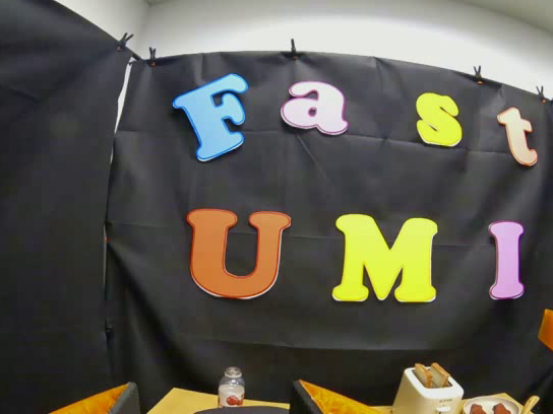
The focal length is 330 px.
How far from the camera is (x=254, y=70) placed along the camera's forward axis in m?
1.116

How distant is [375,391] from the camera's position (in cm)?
82.9

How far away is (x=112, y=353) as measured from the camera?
34.48 inches

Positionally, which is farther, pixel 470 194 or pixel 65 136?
pixel 470 194

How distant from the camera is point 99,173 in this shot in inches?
36.45

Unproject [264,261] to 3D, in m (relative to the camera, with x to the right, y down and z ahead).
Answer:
(-0.034, 0.188, 0.978)

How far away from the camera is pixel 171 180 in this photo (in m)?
1.036

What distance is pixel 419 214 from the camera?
0.987m

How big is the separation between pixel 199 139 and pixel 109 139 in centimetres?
31.0

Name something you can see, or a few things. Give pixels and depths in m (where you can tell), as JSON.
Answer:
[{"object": "wooden spoon", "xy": [527, 407]}, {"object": "small bottle", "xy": [231, 388], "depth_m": 0.606}]

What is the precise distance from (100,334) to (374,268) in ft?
3.010

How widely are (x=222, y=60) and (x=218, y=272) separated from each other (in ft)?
2.908

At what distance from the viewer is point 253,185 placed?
3.426 feet

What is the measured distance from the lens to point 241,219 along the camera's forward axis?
101.3 cm

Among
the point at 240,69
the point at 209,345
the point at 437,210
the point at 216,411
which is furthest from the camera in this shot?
the point at 240,69

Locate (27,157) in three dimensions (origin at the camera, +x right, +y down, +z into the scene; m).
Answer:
(-0.642, -0.176, 0.666)

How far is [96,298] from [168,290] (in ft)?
0.794

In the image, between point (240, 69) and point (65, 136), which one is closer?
point (65, 136)
